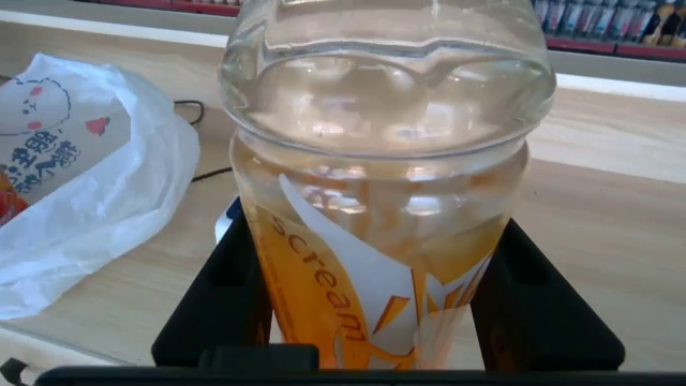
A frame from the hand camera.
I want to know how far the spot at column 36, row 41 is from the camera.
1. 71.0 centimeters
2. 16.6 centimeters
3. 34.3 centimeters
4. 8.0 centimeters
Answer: 1
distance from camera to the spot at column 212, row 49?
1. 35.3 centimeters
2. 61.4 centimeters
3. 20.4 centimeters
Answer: 2
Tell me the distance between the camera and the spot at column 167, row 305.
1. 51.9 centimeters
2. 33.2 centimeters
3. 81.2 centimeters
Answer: 2
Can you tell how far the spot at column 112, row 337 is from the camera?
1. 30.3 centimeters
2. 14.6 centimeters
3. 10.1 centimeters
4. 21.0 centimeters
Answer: 1
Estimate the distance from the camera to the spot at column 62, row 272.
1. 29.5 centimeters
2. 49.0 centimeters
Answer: 1
